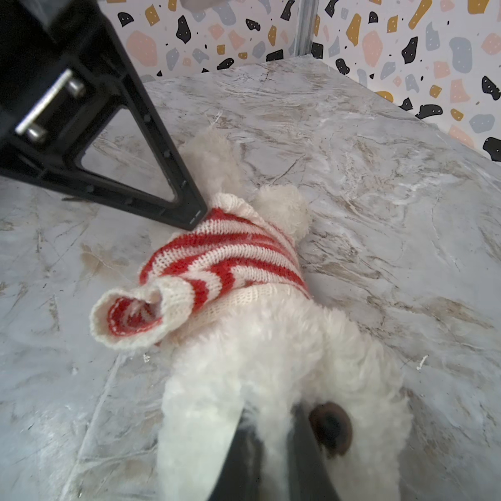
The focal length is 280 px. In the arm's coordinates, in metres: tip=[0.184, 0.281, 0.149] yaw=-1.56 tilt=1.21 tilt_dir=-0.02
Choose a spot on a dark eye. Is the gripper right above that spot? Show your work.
Dark eye: pixel (330, 421)
Going straight down, the gripper lands at: (269, 407)
Error right in the picture ≈ 0.019 m
Error up in the picture ≈ -0.005 m
Picture right, in the arm's axes = (cos(yaw), sin(yaw)) = (cos(-1.56), sin(-1.56)) = (0.011, -1.000)
Picture up, in the arm's axes = (-sin(yaw), cos(yaw)) = (1.000, 0.011)
Move = error right · picture right + error up · picture up = 0.019 · (0.011, -1.000) + (-0.005) · (1.000, 0.011) = (-0.005, -0.019) m
New position = tip + move = (0.184, 0.281) + (-0.005, -0.019) = (0.179, 0.262) m
Length of the move = √((-0.005)² + (-0.019)²) = 0.01965 m
Lined up (within 0.02 m)? 0.01965 < 0.02, so yes
